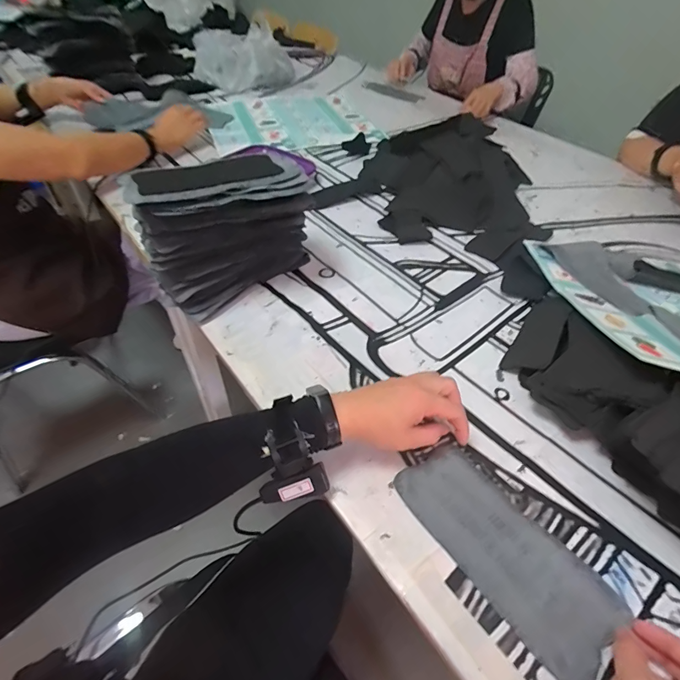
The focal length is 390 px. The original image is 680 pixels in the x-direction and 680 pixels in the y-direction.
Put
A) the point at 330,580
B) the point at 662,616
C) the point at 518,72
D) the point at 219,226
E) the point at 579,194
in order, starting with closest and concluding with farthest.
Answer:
the point at 662,616
the point at 219,226
the point at 330,580
the point at 579,194
the point at 518,72

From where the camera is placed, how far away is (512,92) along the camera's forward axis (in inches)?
56.06

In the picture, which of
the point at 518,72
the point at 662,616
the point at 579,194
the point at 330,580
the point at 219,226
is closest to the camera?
the point at 662,616

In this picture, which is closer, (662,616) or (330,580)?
(662,616)

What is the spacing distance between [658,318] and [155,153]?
110.0 cm

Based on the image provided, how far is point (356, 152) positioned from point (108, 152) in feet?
2.01

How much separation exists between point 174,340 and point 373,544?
4.373ft

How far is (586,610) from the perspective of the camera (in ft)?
1.19

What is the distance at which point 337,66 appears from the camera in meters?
1.81

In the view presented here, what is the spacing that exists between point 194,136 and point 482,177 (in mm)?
774

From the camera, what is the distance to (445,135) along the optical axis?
3.407ft

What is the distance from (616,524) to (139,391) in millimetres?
1532

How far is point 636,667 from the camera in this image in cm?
30.7

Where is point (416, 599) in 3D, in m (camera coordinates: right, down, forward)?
(0.072, 0.244, 0.371)

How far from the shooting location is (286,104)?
132.3 cm

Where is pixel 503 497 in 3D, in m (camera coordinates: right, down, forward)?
(0.183, 0.177, 0.441)

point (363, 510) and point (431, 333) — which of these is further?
point (431, 333)

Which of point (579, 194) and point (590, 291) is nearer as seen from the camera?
point (590, 291)

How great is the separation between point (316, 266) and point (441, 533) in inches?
18.74

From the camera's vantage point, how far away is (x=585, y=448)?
49.0 centimetres

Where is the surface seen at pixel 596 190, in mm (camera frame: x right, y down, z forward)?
(662, -385, 1016)

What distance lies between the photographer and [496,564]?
39.2cm

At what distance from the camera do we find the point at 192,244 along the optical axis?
1.844ft
